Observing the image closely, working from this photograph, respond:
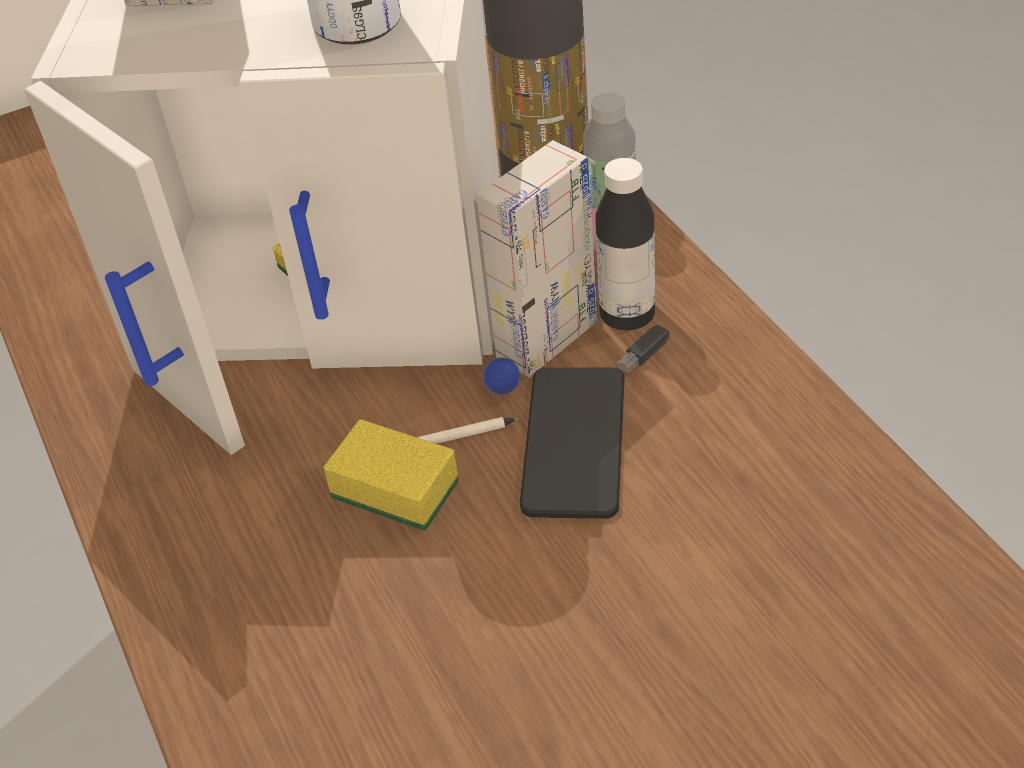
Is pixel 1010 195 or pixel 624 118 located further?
pixel 1010 195

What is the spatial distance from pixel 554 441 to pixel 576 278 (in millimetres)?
142

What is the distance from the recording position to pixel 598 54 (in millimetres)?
3103

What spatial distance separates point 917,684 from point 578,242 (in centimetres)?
43.0

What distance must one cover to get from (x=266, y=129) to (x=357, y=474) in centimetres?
26.5

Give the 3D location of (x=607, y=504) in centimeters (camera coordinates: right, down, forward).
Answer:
(7.2, 9.1, 105.7)

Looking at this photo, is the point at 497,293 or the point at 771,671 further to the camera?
the point at 497,293

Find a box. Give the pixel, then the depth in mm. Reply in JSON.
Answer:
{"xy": [539, 255], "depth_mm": 1096}

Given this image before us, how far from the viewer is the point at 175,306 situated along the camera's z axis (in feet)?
3.359

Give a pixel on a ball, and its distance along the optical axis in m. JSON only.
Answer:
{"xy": [501, 376], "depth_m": 1.136}

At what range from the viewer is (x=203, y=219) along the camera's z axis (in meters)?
1.334

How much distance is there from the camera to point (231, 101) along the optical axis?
124.3 cm

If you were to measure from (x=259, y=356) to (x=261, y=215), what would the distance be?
0.609 feet

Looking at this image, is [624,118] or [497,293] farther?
[624,118]

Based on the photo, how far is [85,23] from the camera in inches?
41.82

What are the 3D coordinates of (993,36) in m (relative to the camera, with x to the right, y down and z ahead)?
(1.047, -0.756, 3.030)

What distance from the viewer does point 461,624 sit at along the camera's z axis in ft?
3.283

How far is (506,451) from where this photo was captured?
1.114 metres

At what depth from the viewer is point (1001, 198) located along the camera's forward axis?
2.647m
